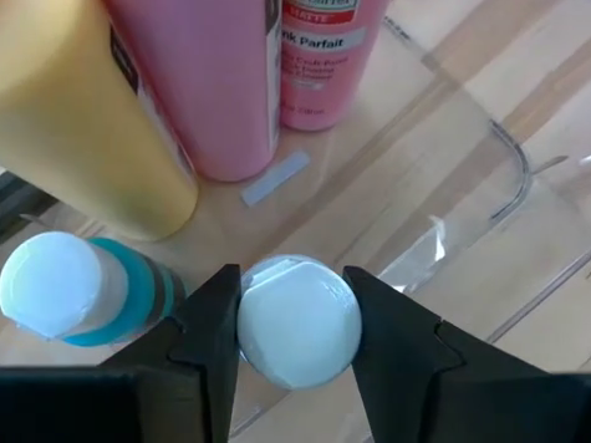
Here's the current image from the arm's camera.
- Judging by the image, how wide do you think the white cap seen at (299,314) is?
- Approx. 2.6cm
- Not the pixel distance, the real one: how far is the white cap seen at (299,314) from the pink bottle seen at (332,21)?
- Approx. 9.8cm
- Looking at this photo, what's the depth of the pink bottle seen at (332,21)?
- Approx. 13.2cm
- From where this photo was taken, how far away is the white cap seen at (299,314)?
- Approx. 8.5cm
